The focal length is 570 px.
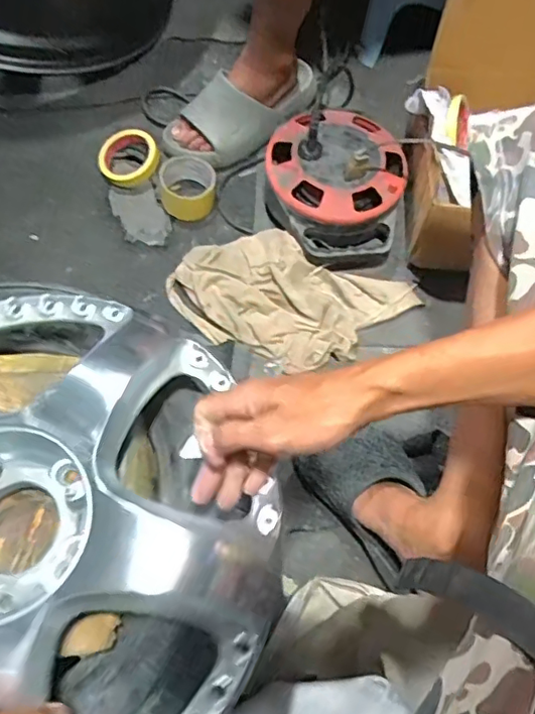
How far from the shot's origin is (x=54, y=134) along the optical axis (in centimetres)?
97.9

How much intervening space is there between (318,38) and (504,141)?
0.635 meters

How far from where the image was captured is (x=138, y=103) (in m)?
0.991

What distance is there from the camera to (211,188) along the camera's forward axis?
85.5 centimetres

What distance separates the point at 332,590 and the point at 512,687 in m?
0.399

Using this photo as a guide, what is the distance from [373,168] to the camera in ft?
2.654

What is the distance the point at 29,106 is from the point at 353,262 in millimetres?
629

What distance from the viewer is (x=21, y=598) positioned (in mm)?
454

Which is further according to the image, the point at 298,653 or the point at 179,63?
the point at 179,63

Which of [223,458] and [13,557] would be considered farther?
[13,557]

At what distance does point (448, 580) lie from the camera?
32.7 cm

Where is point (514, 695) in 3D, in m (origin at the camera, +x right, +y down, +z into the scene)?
(0.115, 0.158, 0.269)

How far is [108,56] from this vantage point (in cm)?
99.8

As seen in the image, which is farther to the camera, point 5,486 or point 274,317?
point 274,317

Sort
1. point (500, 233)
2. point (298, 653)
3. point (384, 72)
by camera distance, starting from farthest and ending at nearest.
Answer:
1. point (384, 72)
2. point (298, 653)
3. point (500, 233)

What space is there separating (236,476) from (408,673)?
26.1cm

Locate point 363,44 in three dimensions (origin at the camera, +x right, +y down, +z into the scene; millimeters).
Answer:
(167, -544, 1002)

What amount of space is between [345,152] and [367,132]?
70mm

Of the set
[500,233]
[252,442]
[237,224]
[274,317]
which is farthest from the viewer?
[237,224]

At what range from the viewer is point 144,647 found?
49.1 cm

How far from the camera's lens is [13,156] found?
96.7 cm

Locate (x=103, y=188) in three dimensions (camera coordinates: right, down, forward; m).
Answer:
(-0.266, -0.274, 0.931)
